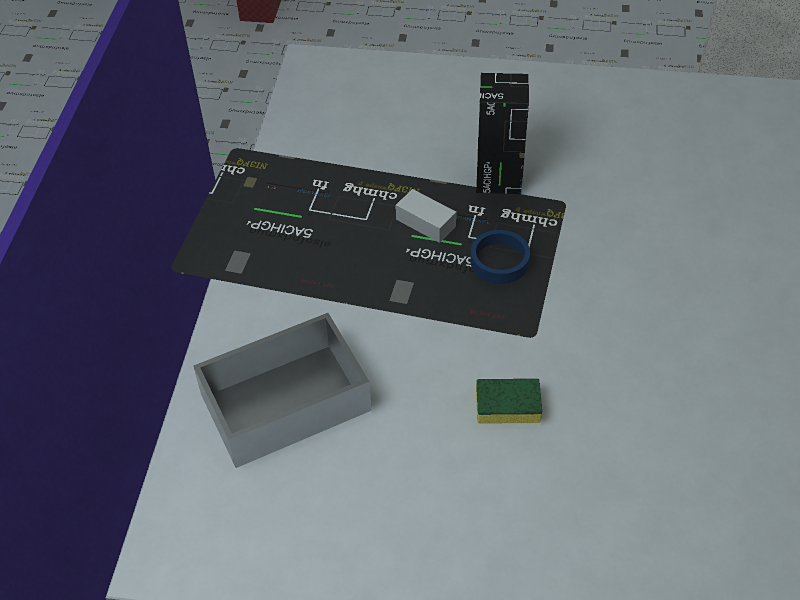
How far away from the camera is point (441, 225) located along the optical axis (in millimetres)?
1766

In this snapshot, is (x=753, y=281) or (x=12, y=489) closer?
(x=12, y=489)

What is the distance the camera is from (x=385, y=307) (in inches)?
67.21

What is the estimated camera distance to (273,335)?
5.212ft

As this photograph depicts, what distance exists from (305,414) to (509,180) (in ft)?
1.84

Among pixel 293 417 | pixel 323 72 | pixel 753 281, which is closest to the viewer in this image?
pixel 293 417

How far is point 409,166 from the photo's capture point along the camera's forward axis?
1904 mm

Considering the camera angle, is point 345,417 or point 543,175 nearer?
point 345,417

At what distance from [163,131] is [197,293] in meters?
0.43

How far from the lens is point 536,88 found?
2.03m

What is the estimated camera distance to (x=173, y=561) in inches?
56.91

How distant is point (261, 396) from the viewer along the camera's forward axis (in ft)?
5.26

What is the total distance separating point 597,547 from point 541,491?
0.10 m

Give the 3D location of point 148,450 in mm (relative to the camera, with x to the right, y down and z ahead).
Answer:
(-486, 291, 2173)

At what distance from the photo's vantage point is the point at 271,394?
160.6 centimetres

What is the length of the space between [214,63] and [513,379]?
1.92 meters

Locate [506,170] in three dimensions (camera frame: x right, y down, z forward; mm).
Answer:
(172, -209, 1815)

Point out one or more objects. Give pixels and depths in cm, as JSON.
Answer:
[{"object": "bin", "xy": [281, 387], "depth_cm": 161.3}, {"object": "block", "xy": [426, 215], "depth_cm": 178.1}]
